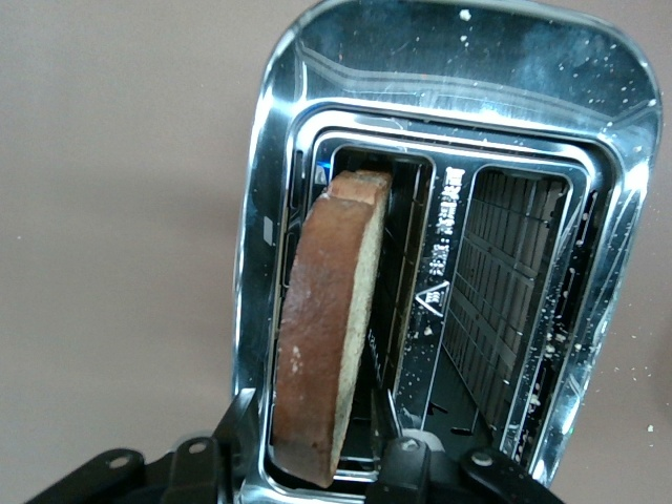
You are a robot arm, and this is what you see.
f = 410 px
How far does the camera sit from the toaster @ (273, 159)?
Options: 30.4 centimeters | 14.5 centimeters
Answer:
14.5 centimeters
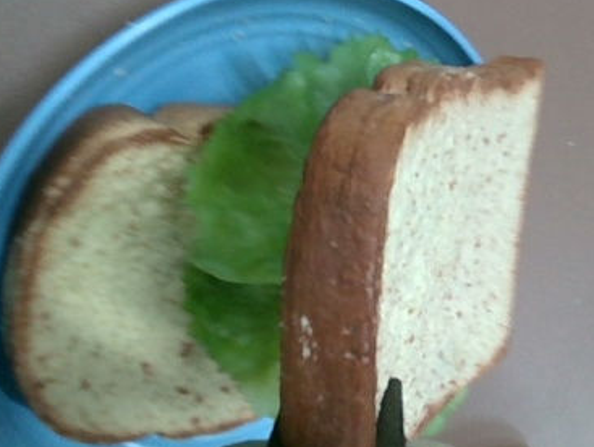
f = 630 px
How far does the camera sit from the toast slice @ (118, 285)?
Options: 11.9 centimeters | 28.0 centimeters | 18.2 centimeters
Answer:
18.2 centimeters
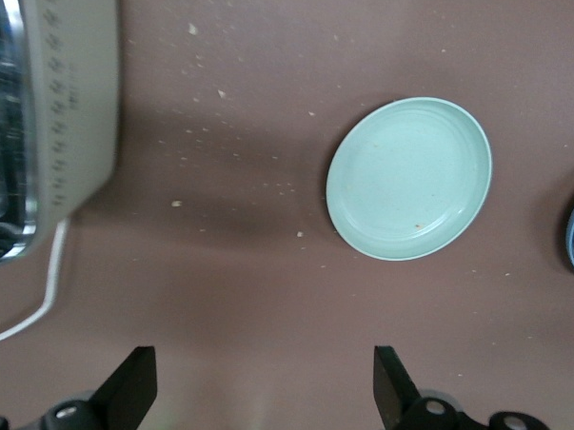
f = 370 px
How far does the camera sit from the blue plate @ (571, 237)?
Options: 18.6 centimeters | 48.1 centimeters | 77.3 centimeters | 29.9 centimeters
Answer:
48.1 centimeters
